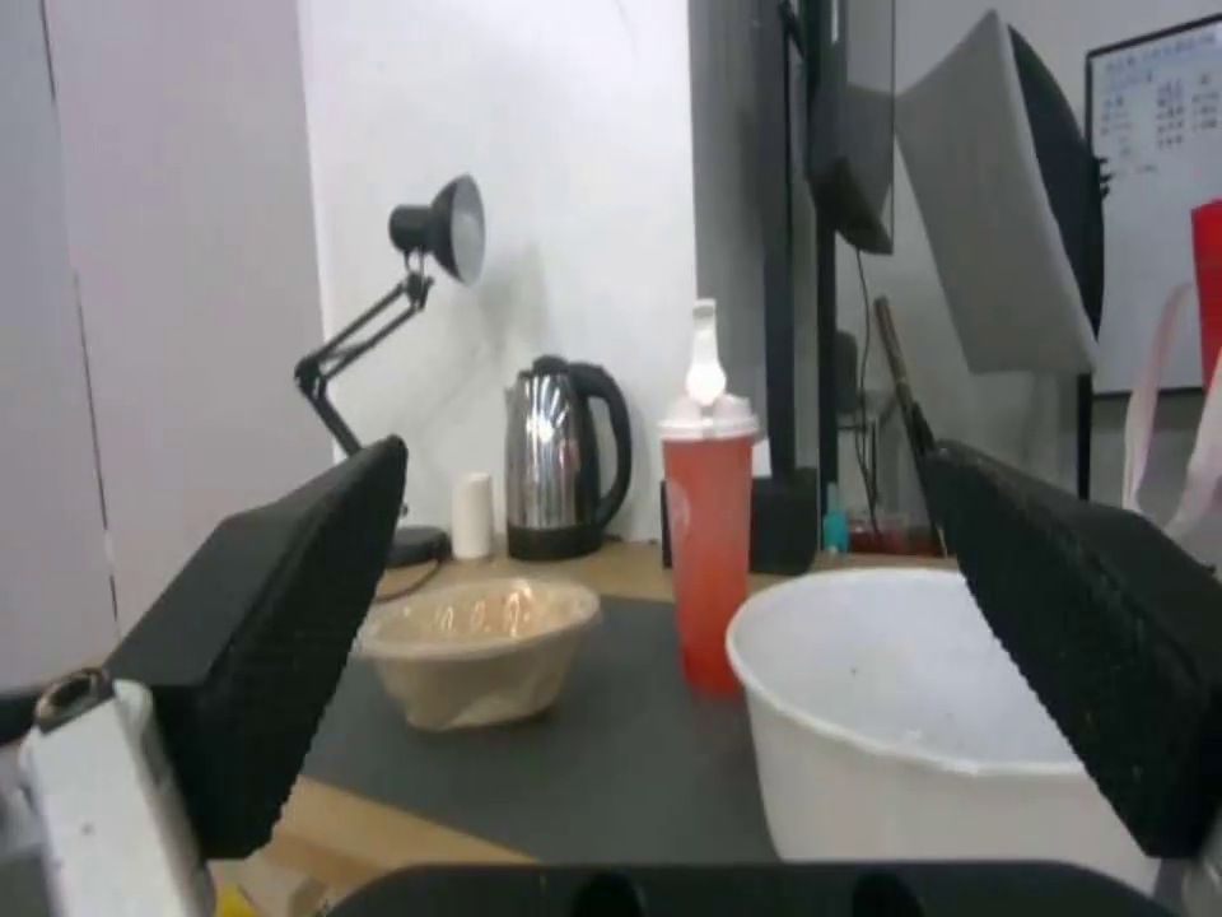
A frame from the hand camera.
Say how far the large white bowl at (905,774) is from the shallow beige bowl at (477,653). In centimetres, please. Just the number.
29.8

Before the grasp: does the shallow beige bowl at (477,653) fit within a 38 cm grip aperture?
Yes.

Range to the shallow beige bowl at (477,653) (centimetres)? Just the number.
45.5

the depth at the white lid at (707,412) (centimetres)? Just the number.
49.2

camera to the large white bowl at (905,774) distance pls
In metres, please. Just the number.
0.255

